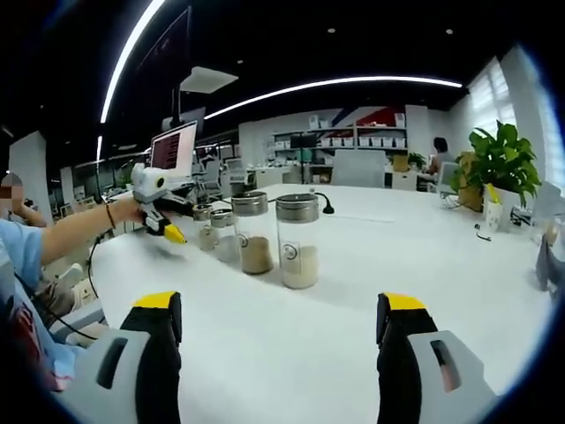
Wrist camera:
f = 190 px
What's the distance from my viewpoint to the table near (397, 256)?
28.8 centimeters.
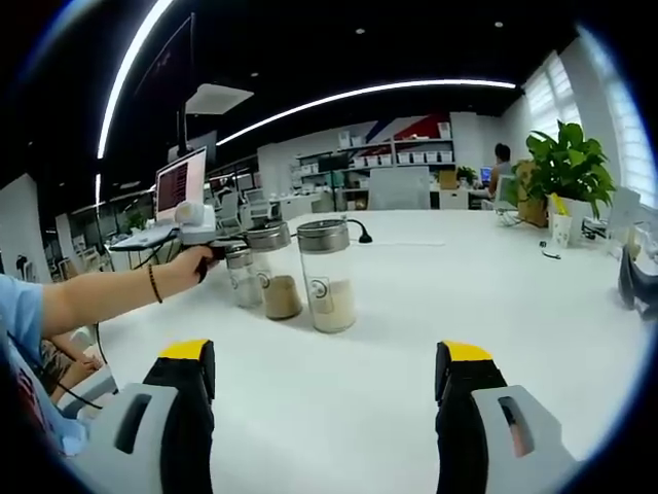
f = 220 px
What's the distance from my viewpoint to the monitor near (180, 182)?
63.3 centimeters.
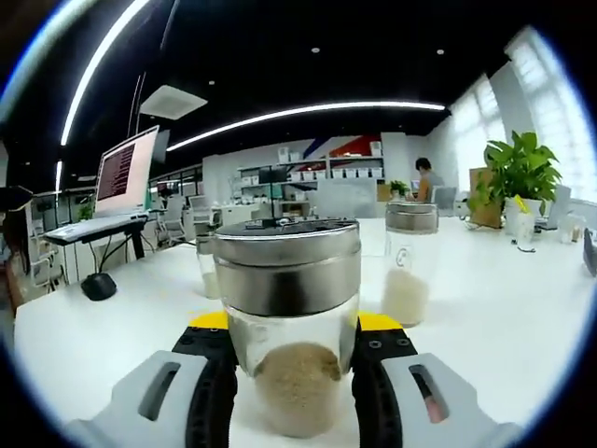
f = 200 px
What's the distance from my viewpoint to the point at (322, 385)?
6.8 centimeters.
